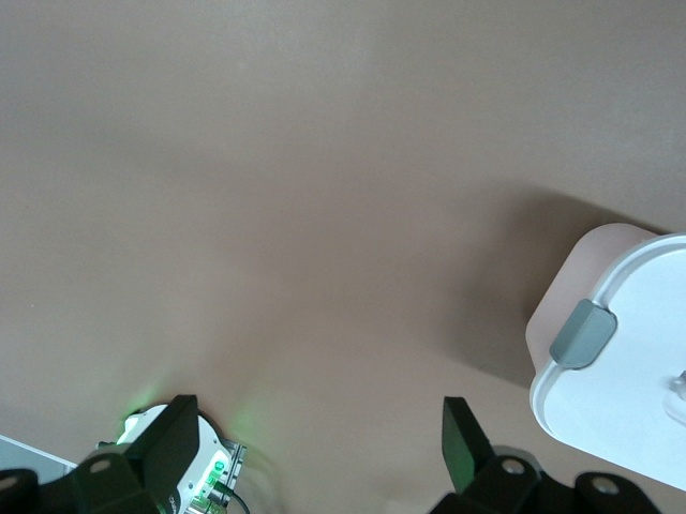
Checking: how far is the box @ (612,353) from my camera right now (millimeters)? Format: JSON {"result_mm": 373}
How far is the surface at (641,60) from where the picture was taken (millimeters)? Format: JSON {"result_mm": 424}
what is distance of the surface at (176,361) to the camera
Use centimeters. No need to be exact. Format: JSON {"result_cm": 65}
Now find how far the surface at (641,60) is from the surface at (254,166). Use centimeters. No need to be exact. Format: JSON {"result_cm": 44}
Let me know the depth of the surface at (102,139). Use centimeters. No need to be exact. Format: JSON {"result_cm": 54}
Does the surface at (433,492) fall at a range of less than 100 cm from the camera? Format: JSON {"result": true}
